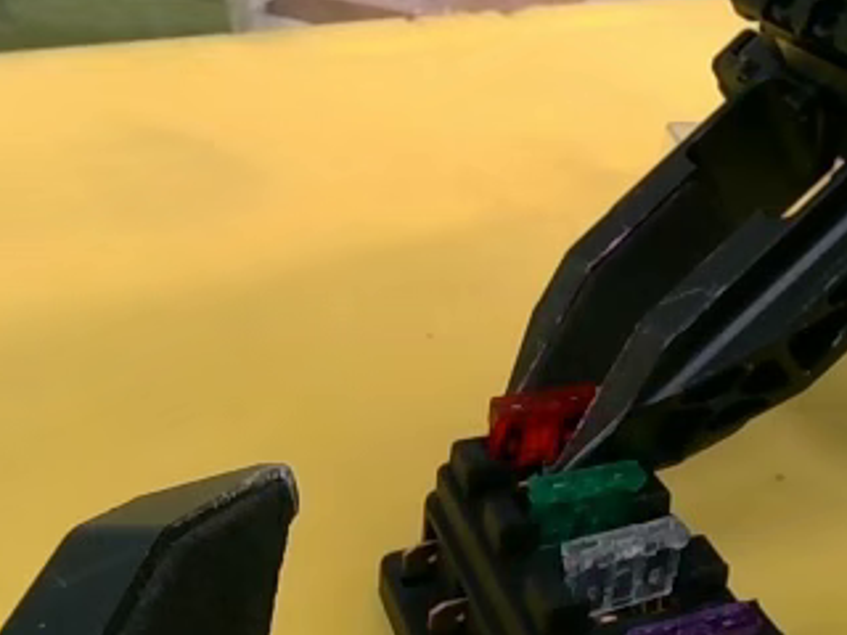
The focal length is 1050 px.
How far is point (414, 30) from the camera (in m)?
0.467
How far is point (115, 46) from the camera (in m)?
0.398
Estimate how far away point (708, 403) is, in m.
0.162
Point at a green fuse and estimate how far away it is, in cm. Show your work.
Pixel: (573, 504)
Edges: (530, 511), (637, 494)
Apparent size = sqrt((637 - 530)**2 + (511 - 494)**2) = 108 px
Physical size ~ 1.6 cm
Depth = focal length * physical size / apparent size = 1050 * 1.6 / 108 = 15.6 cm
